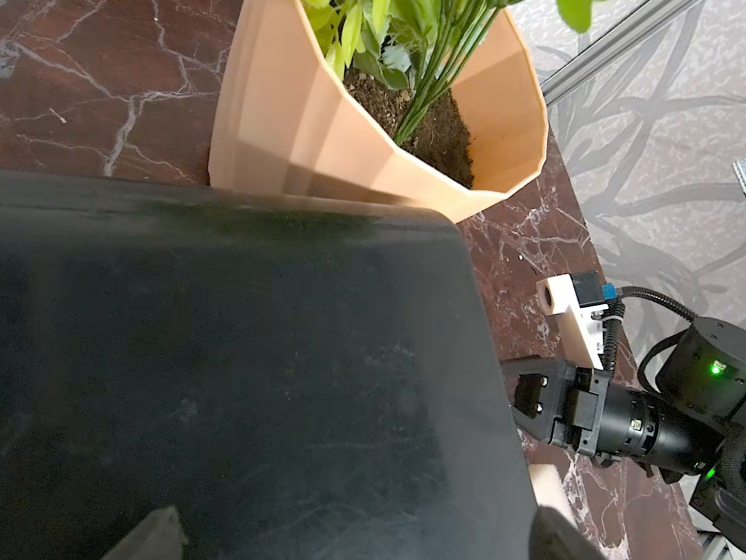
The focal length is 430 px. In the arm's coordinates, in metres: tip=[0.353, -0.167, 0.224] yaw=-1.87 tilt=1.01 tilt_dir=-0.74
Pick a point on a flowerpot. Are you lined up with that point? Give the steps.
Flowerpot: pixel (300, 141)
Where the gripper would land if lowered vertically: (294, 523)
Offset right in the image: about 0.015 m
Offset up in the image: about 0.156 m
Image right, in the arm's axes = (cos(yaw), sin(yaw)) = (cos(-1.87), sin(-1.87)) = (-0.295, -0.956)
Image up, in the arm's axes = (-sin(yaw), cos(yaw)) = (0.956, -0.295)
Move = offset right * image right + offset up * image up = 0.015 * (-0.295, -0.956) + 0.156 * (0.956, -0.295) = (0.145, -0.060) m
Target = tip + move = (0.353, -0.167) + (0.145, -0.060) = (0.498, -0.227) m
Length of the move = sqrt(0.145^2 + (-0.060)^2) = 0.157 m
Lined up (within 0.02 m)? 0.157 >= 0.02, so no
